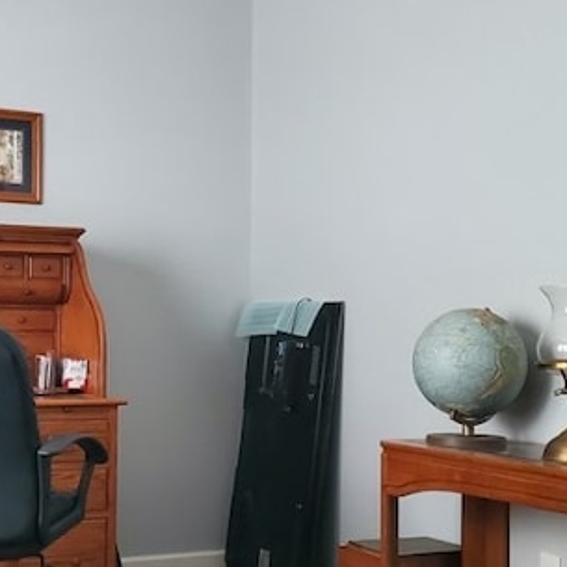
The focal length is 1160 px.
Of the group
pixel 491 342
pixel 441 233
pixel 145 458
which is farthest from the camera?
pixel 145 458

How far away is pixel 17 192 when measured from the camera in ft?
14.0

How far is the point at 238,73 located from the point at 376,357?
1.43m

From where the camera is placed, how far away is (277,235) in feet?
15.2

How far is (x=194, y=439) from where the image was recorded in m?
4.63

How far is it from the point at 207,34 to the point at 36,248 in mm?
1267

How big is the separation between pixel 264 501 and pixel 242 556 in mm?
263

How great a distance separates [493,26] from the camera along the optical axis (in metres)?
3.57

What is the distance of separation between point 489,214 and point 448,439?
2.40 feet

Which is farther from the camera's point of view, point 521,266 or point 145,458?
point 145,458

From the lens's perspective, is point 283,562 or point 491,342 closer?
point 491,342

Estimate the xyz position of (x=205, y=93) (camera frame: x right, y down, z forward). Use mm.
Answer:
(-318, -764, 4698)

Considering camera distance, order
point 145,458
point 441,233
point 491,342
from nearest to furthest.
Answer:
1. point 491,342
2. point 441,233
3. point 145,458

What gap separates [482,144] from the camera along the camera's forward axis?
3.60m

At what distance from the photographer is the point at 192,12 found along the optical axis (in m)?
4.67

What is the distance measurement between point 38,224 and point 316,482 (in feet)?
4.63

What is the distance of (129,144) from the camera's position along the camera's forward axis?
4518 mm

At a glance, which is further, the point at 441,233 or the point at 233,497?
the point at 233,497

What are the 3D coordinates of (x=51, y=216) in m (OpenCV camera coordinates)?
(-0.88, -0.26, 4.34)

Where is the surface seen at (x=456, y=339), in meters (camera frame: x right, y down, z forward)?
(0.47, 0.15, 3.21)

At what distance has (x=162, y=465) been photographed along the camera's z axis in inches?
179

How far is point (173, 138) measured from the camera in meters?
4.61

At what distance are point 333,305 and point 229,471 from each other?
0.92 metres
